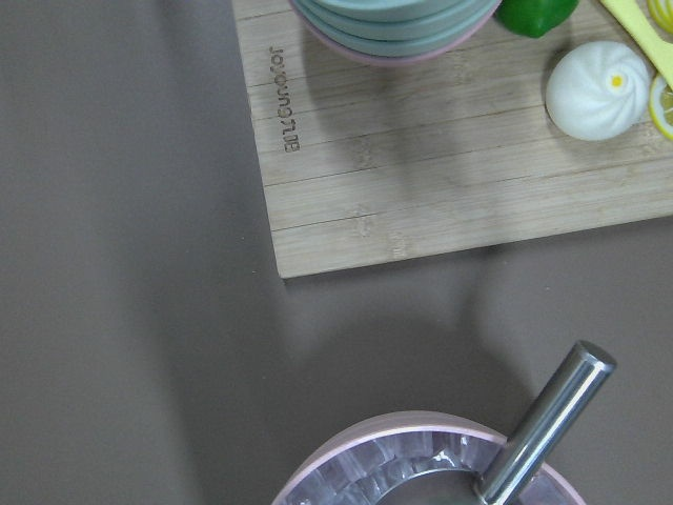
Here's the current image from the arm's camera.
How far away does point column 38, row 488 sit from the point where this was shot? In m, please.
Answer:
0.364 m.
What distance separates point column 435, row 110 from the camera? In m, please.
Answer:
0.325 m.
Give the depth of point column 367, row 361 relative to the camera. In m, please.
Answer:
0.350 m.
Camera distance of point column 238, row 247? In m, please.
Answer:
0.350 m.
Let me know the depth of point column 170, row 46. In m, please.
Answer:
0.346 m.
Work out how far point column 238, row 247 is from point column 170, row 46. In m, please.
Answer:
0.151 m.
